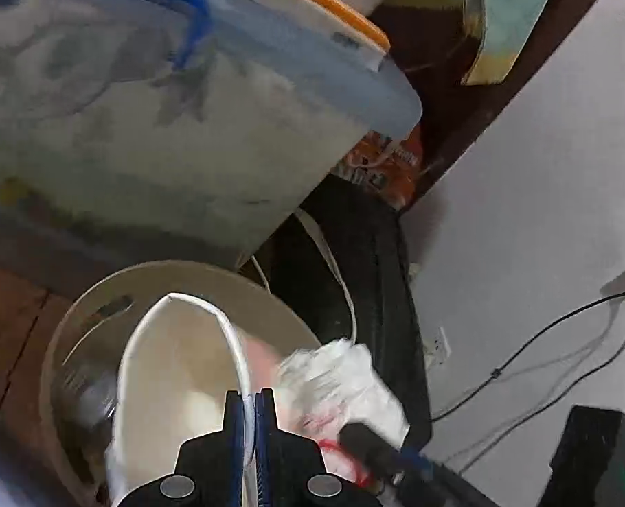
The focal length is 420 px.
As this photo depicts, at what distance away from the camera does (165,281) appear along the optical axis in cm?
30.0

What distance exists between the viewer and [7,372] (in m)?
0.355

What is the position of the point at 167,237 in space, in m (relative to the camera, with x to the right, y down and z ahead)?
(-0.132, -0.016, 0.371)

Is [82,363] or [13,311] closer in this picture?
[82,363]

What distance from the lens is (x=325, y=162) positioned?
340 mm

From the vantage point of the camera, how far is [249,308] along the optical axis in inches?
12.77

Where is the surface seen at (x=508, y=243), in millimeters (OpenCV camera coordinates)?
(422, -32, 837)

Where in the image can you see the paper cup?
(178, 391)

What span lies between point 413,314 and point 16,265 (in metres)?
0.717

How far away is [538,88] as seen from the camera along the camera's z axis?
894 mm

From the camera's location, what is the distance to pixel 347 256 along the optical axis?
0.780 metres

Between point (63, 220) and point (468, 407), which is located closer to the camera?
point (63, 220)

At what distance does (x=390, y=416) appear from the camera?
0.728 feet

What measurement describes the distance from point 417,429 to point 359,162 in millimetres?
678

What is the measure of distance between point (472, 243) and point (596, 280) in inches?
13.70

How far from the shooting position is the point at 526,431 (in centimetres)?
61.3

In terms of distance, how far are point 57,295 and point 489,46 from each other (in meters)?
0.533

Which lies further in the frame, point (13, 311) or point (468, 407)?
point (468, 407)
